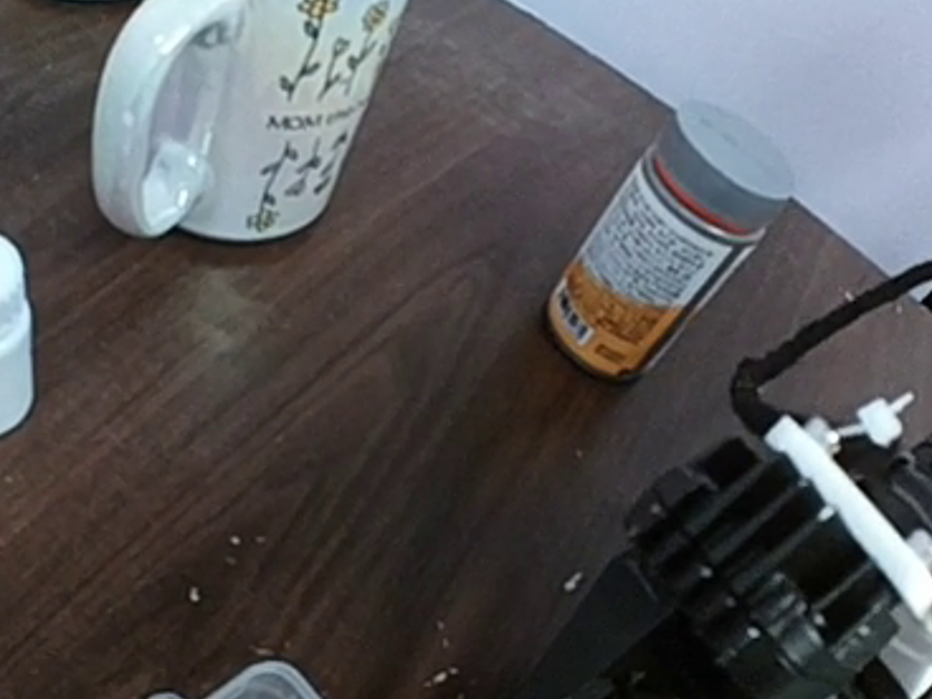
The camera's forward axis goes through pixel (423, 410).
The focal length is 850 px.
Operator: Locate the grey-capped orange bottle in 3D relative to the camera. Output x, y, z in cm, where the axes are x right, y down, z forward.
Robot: (9.2, -7.2, 26.9)
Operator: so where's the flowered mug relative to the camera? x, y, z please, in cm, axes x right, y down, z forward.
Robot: (-5.9, -10.3, 24.9)
